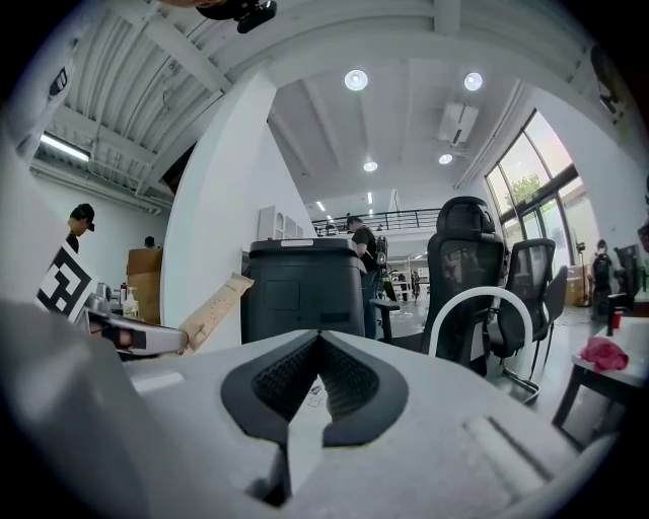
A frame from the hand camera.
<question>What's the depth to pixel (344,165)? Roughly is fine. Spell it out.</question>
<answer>five hundred fifteen centimetres</answer>
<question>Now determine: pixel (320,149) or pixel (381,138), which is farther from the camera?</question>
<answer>pixel (320,149)</answer>
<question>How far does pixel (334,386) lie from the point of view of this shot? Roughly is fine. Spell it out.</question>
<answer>eight centimetres</answer>
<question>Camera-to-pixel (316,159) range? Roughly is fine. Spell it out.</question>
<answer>five hundred eleven centimetres</answer>
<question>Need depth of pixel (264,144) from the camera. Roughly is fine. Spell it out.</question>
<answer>two hundred nineteen centimetres</answer>
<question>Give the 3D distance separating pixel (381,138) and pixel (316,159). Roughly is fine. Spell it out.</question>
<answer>two hundred thirty-nine centimetres</answer>
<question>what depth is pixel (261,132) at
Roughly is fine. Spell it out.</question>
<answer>seventy-one centimetres</answer>
